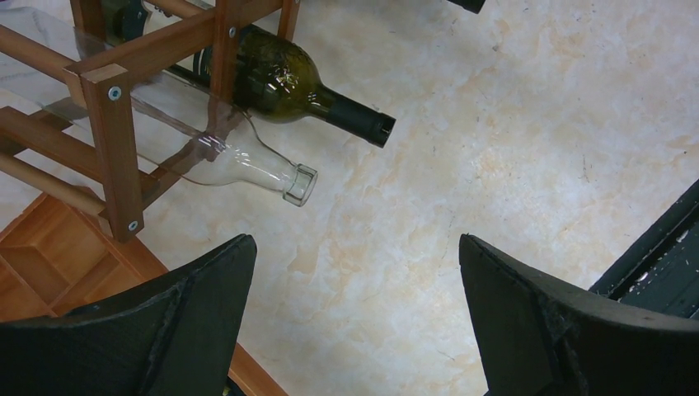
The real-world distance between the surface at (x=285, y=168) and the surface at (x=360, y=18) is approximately 24.9cm.
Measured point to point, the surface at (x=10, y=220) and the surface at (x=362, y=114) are 42.1cm apart.
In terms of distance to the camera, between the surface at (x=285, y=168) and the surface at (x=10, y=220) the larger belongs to the surface at (x=10, y=220).
